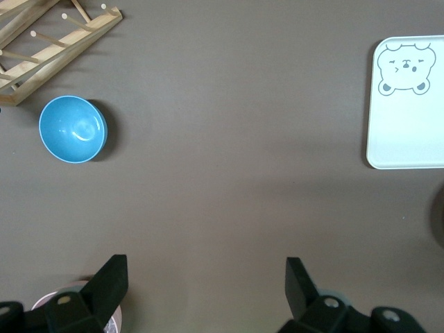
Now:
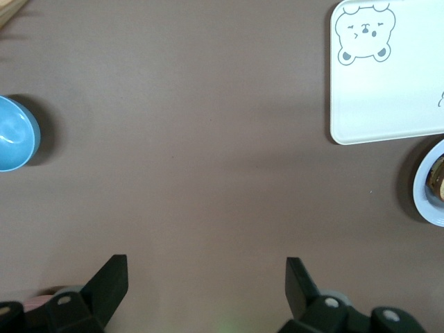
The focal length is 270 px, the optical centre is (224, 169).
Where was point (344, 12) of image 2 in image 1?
[386, 48]
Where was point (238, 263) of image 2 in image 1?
[266, 274]
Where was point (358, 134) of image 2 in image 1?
[393, 160]
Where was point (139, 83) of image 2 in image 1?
[196, 98]
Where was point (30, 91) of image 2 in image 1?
[103, 97]
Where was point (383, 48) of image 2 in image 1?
[423, 83]
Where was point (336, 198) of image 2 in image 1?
[368, 221]
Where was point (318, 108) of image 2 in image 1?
[356, 133]
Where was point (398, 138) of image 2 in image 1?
[434, 168]
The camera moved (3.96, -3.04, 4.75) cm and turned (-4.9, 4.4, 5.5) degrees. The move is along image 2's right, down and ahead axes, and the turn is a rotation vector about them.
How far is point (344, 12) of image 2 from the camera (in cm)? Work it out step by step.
Match in image 1: (386, 48)
Lens distortion: small
With the camera's turn undone = (386, 48) rotated by (4.9, -4.4, -5.5) degrees = (352, 10)
Disparity in x = 352 - 344 = 8 px, too small to triangulate
Depth ≈ 48.9 cm
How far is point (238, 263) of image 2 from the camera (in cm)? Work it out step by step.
Match in image 1: (266, 274)
Lens distortion: small
With the camera's turn undone = (266, 274) rotated by (4.9, -4.4, -5.5) degrees = (252, 244)
Disparity in y = 244 - 263 = -19 px
Pixels from centre = 244 - 169 = 75 px
Depth = (focal length * move down - pixels from centre * move ahead) / disparity = (270 * (-3.04) - 75 * 4.75) / (-19) = (-820.8 - 356.25) / (-19) = -1177.05 / (-19) = 61.9 cm
